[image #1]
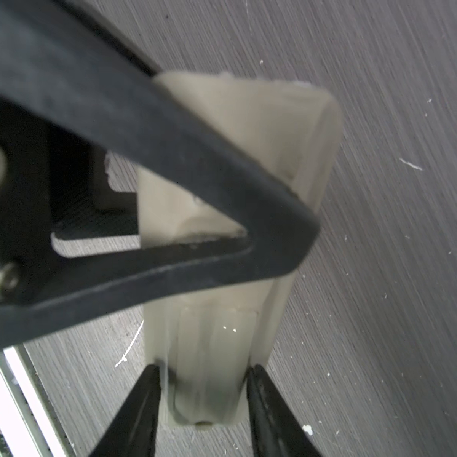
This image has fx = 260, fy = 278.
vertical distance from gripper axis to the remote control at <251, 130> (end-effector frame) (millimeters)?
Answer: Up 81 millimetres
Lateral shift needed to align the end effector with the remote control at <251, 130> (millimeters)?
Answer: Right 11 millimetres
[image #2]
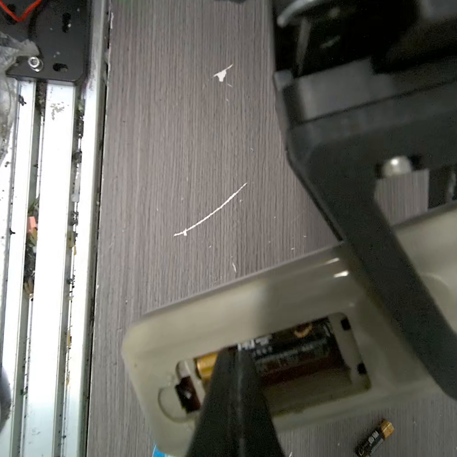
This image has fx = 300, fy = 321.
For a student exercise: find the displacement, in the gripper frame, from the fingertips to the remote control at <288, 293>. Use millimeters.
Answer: Right 18 millimetres, up 21 millimetres and forward 7 millimetres
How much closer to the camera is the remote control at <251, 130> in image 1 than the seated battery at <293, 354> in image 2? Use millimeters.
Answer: 41 millimetres
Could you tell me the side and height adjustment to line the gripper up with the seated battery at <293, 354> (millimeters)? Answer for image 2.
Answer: Right 20 millimetres and up 3 millimetres
